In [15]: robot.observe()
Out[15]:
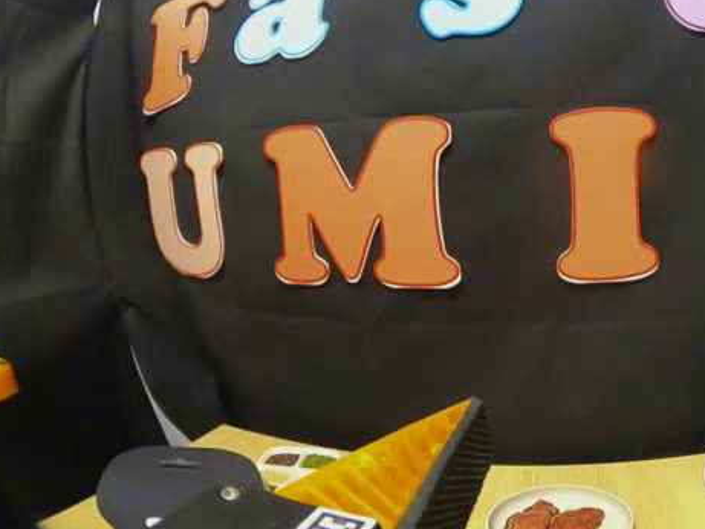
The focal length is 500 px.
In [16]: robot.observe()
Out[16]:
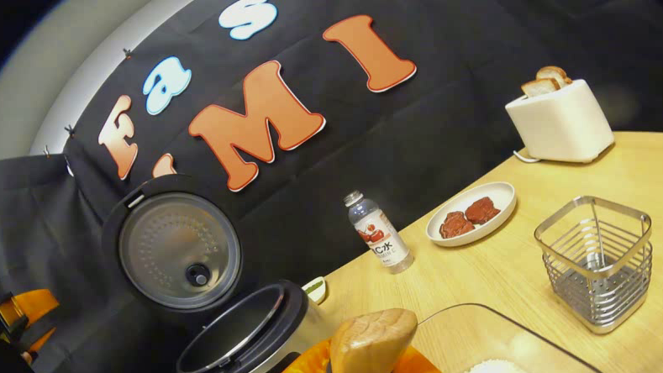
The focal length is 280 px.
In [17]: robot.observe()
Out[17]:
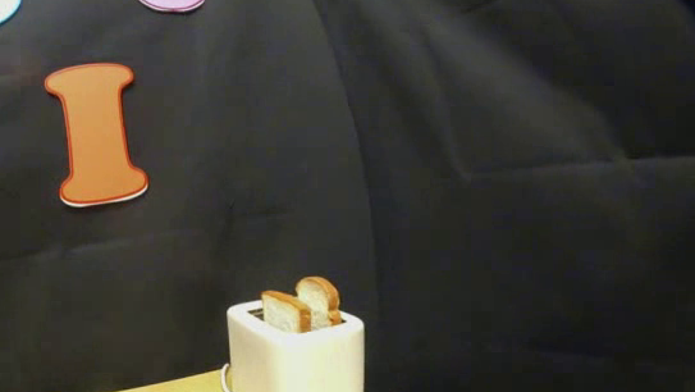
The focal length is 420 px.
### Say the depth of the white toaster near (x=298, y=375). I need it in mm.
404 mm

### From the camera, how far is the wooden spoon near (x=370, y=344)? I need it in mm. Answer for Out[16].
79 mm

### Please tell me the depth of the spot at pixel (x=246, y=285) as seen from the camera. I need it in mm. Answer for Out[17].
745 mm

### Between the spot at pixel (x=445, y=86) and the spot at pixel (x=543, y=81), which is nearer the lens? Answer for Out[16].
The spot at pixel (x=543, y=81)

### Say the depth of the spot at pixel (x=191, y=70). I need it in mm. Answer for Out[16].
735 mm

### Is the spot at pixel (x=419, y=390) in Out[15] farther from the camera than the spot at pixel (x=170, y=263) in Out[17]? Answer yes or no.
Yes

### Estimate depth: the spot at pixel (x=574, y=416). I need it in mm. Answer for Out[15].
734 mm

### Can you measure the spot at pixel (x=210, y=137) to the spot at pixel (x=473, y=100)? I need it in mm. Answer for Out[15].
545 mm

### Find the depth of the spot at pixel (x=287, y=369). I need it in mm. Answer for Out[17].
403 mm

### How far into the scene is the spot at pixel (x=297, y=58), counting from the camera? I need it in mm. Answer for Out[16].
699 mm

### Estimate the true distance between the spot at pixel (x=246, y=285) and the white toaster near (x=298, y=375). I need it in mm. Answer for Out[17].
373 mm

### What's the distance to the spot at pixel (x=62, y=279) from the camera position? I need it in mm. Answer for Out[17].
542 mm

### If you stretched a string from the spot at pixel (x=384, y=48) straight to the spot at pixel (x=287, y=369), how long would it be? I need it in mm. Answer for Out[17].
745 mm

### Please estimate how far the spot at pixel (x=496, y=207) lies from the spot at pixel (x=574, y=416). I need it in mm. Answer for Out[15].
421 mm

